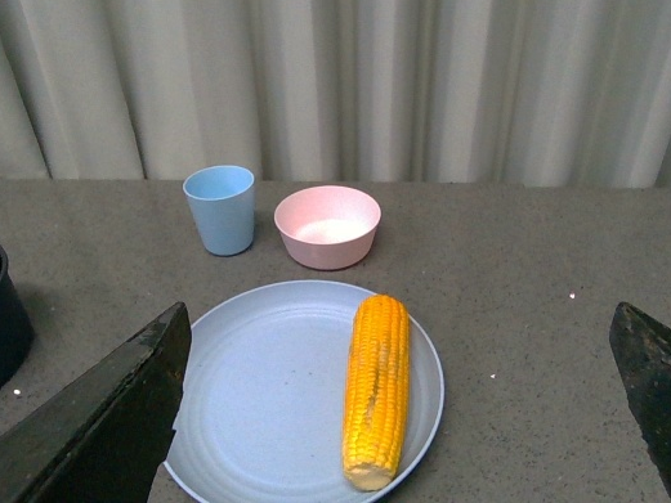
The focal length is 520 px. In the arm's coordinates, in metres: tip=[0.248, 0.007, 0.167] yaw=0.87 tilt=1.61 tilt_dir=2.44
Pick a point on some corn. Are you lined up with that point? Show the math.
Corn: at (374, 389)
Where the gripper would land if lowered straight down: below the picture
Gap right in the picture ≈ 0.003 m
Gap up in the picture ≈ 0.186 m
Picture right, in the arm's axes = (cos(yaw), sin(yaw)) = (cos(0.87), sin(0.87)) = (0.645, 0.764)
Picture up, in the arm's axes = (-sin(yaw), cos(yaw)) = (-0.764, 0.645)
Move = gap right * picture right + gap up * picture up = 0.003 * (0.645, 0.764) + 0.186 * (-0.764, 0.645) = (-0.140, 0.122) m
Target = tip + move = (0.248, 0.007) + (-0.140, 0.122) = (0.108, 0.129) m
Distance to move = sqrt((-0.140)^2 + 0.122^2) = 0.186 m
Lined up (within 0.02 m)? 0.186 >= 0.02, so no
